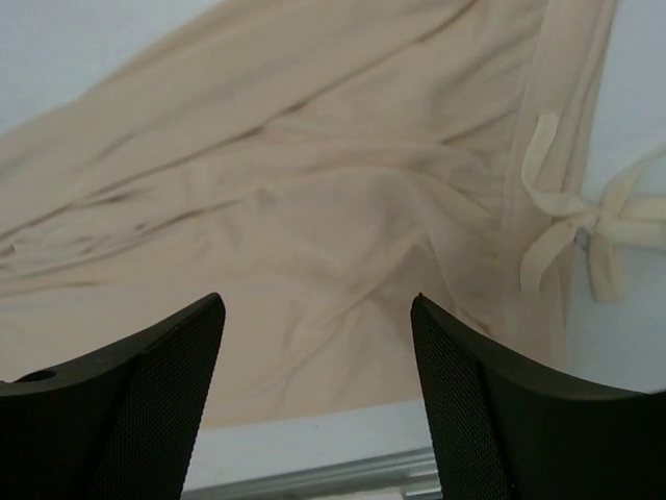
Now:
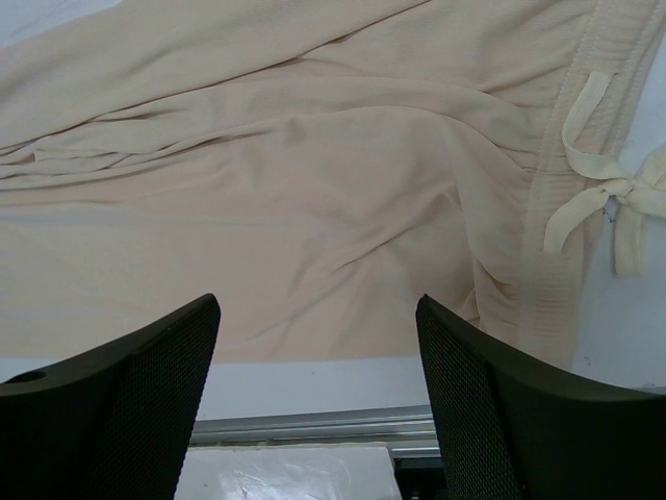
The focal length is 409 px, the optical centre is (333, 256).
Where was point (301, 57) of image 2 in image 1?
[262, 128]
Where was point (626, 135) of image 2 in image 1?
[584, 169]
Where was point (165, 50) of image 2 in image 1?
[130, 135]
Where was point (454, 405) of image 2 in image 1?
on the gripper
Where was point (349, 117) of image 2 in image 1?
[315, 180]
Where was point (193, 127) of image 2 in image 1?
[166, 205]
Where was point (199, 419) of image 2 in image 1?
[210, 483]
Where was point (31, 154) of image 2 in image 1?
[11, 246]
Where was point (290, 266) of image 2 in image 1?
[279, 326]
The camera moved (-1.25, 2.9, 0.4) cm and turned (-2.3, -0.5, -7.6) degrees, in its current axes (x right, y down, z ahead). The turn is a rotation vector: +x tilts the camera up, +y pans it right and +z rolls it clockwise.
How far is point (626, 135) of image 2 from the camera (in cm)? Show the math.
In image 1: (584, 169)
Lens distortion: small
Corrected for the turn = (584, 169) rotated by (2.3, 0.5, 7.6) degrees = (601, 186)
Parallax in y = 186 - 135 = 51 px
Pixels from centre = 186 - 256 = -70 px
Depth = (focal length * move down - pixels from centre * move ahead) / parallax = (409 * 2.9 - (-70) * 0.4) / 51 = (1186.1 - (-28)) / 51 = 1214.1 / 51 = 23.8 cm
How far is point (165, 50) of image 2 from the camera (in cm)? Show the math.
In image 1: (130, 135)
Lens distortion: small
Corrected for the turn = (130, 135) rotated by (2.3, 0.5, 7.6) degrees = (151, 92)
Parallax in y = 92 - 50 = 42 px
Pixels from centre = 92 - 256 = -164 px
Depth = (focal length * move down - pixels from centre * move ahead) / parallax = (409 * 2.9 - (-164) * 0.4) / 42 = (1186.1 - (-65.6)) / 42 = 1251.7 / 42 = 29.8 cm
